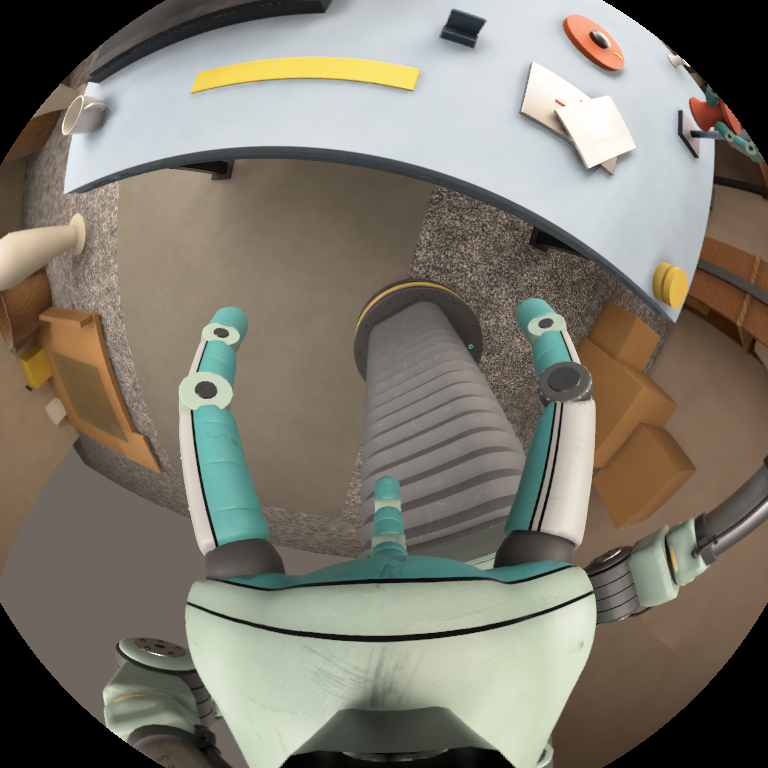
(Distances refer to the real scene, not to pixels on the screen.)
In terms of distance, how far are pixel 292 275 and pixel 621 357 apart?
1766 millimetres

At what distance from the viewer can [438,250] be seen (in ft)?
3.50

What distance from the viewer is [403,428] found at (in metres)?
0.48

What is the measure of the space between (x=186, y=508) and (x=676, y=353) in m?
5.38

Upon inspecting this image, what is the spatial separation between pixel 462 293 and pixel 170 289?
1.58 m

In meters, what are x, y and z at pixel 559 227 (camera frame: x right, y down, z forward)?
(0.311, -0.277, 0.342)

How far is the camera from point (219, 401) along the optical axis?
0.219 ft

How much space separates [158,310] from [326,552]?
10.690 ft

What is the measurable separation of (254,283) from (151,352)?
989 millimetres

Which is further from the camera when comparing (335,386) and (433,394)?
(335,386)

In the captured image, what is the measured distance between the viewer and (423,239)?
104.1 centimetres

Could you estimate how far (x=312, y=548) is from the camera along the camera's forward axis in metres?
2.89

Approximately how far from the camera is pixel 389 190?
2.997ft

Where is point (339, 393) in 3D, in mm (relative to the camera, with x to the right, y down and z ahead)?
(-253, 54, 1497)

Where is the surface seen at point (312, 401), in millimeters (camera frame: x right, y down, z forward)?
(-421, 103, 1528)

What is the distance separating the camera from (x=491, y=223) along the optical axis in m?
0.98

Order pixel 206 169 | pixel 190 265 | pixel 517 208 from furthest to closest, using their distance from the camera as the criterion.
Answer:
pixel 190 265 → pixel 206 169 → pixel 517 208

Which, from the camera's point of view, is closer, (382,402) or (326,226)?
(382,402)

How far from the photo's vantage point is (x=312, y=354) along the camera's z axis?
1.35m

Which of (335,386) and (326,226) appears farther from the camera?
(335,386)

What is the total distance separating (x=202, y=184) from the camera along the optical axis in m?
0.81

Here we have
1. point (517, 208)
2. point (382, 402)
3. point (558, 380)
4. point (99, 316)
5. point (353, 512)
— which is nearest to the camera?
point (558, 380)

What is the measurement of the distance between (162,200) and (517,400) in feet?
7.83
